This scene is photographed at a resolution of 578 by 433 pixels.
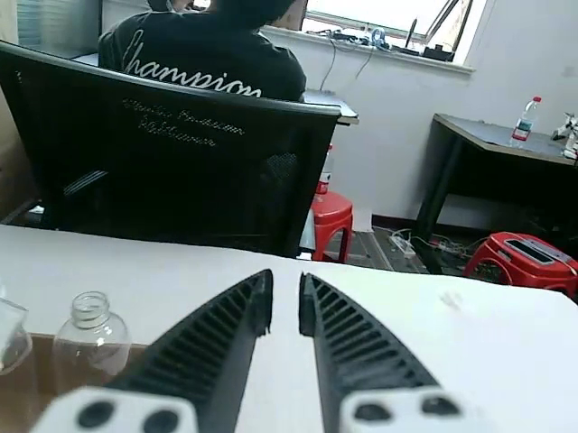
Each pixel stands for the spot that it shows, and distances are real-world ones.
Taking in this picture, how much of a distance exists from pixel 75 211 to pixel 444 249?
2148mm

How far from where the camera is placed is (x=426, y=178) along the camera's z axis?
243.6 centimetres

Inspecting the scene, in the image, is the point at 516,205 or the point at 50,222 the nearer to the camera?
the point at 50,222

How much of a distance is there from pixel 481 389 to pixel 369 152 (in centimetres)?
204.9

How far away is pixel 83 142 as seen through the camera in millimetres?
602

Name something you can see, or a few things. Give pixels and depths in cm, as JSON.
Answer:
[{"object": "open-necked bottle", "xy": [91, 338], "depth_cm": 25.0}]

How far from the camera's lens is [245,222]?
0.697 meters

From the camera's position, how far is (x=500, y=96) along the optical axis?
7.364ft

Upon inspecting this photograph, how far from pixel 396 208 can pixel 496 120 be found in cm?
74.2

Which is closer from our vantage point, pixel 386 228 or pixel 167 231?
pixel 167 231

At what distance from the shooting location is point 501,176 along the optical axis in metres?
2.320

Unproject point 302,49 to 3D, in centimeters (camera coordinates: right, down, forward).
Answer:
(3.0, -86.2, 209.4)

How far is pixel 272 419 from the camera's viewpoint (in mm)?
321

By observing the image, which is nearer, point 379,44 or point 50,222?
point 50,222

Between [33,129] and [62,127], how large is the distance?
0.047m

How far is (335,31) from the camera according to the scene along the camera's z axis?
7.297 ft

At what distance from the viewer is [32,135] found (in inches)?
23.75

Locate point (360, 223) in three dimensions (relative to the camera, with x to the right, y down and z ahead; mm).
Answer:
(397, 39, 2498)
